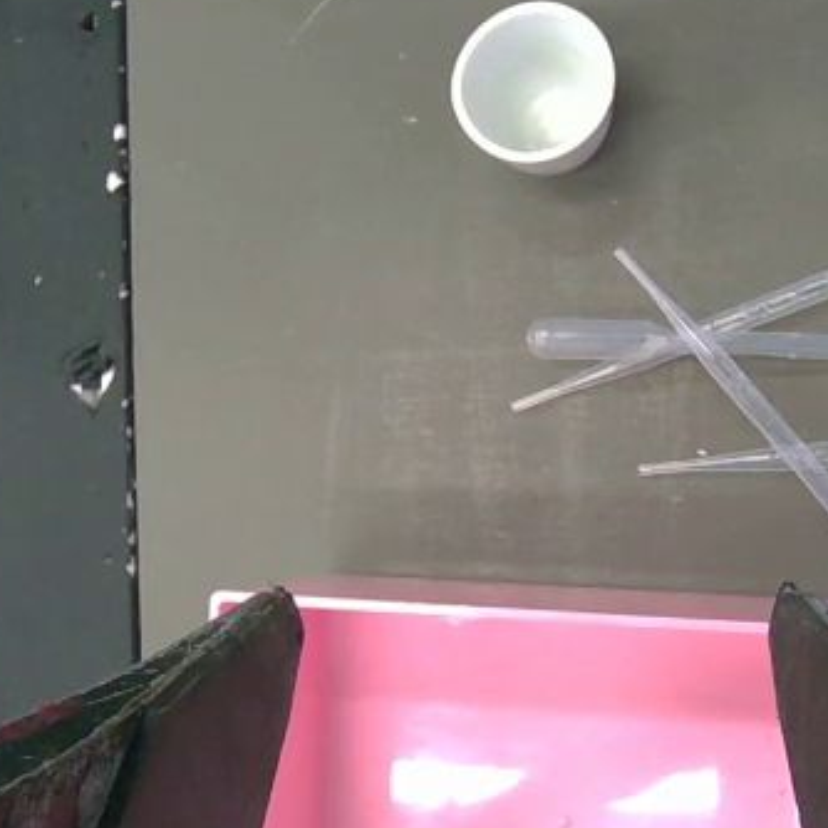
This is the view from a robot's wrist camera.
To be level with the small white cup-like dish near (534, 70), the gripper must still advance 19.8 cm.
